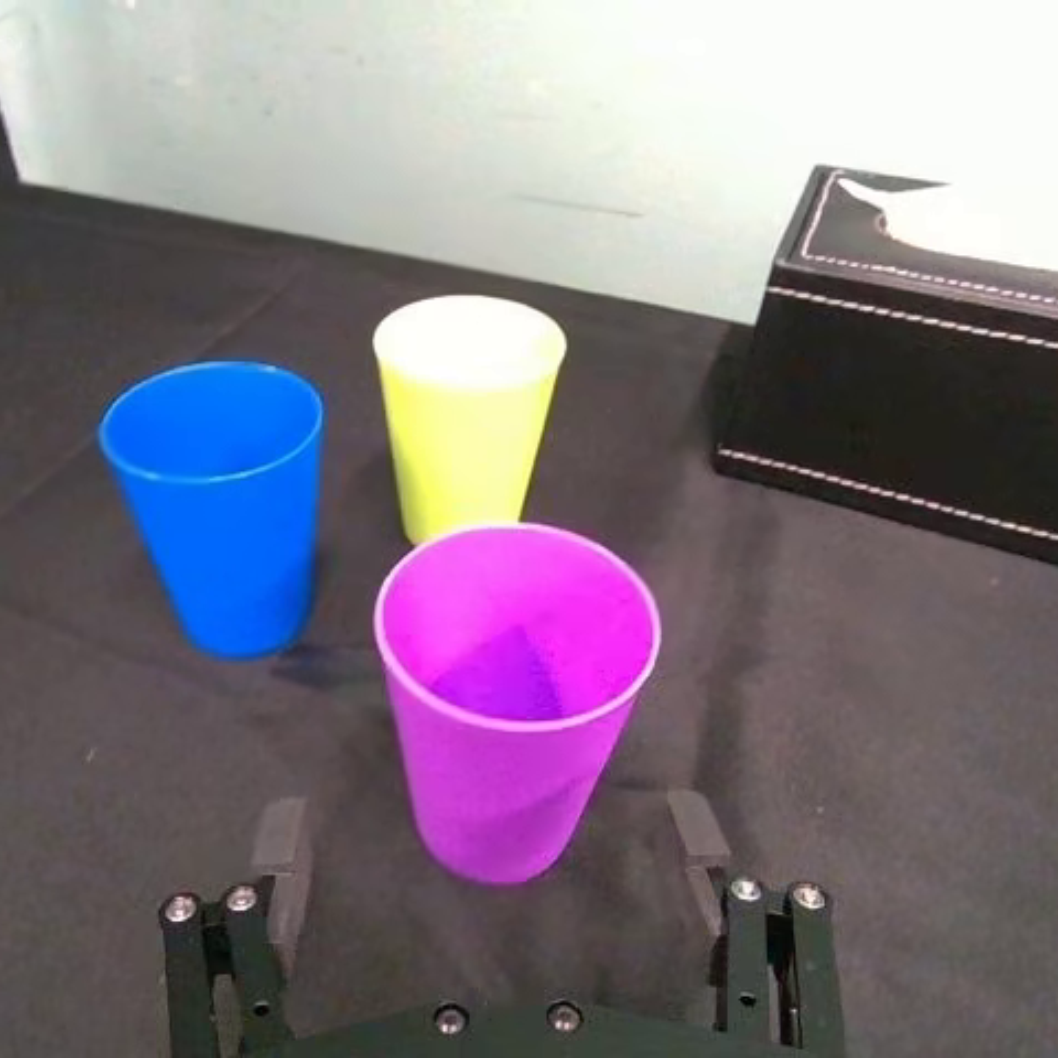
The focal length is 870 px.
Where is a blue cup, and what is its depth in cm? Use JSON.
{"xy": [212, 446], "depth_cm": 29.1}
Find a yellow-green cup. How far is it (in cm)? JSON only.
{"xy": [468, 362], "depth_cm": 32.4}
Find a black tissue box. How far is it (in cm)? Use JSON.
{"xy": [922, 386], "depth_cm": 31.5}
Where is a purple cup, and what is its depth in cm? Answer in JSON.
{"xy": [516, 629], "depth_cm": 23.6}
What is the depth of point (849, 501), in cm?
35.6
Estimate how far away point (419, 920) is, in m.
0.225
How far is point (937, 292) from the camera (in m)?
0.296
